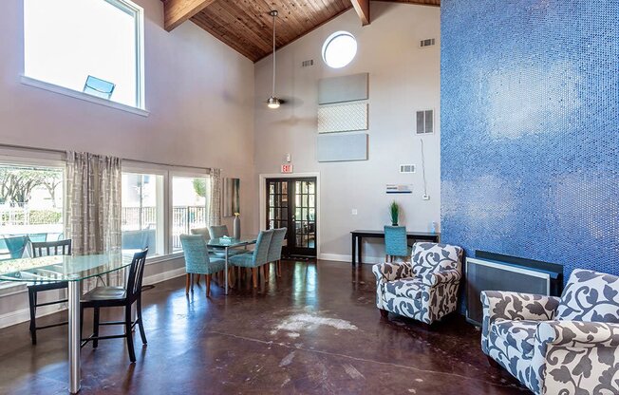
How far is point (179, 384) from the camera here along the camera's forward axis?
2.54 meters

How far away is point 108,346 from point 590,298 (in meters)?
4.09

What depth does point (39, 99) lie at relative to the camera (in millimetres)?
4039

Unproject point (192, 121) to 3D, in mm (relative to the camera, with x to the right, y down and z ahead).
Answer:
(-2281, -1487, 6488)

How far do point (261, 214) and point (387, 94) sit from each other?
407cm

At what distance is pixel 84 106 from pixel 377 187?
536 cm

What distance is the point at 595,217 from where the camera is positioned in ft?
8.48

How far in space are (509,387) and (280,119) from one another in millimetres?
6935

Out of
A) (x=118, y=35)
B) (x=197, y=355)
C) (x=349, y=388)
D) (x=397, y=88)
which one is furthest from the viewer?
(x=397, y=88)

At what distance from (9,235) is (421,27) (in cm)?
756

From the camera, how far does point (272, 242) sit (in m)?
5.66

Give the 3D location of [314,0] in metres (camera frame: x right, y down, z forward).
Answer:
(0.11, -4.01, 6.79)

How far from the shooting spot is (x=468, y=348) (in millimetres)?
3131

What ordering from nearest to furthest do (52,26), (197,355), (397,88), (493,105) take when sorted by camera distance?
(197,355), (493,105), (52,26), (397,88)

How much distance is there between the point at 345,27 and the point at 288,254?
17.9 feet

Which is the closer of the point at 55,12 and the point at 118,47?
the point at 55,12

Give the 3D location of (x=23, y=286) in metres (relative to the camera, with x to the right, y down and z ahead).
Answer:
(-3.36, 1.04, 3.92)

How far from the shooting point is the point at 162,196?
5949 millimetres

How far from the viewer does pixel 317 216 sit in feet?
25.5

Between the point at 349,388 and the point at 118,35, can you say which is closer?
the point at 349,388

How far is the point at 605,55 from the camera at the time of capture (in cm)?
253

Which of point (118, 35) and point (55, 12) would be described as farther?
point (118, 35)

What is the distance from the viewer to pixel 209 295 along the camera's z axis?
483cm
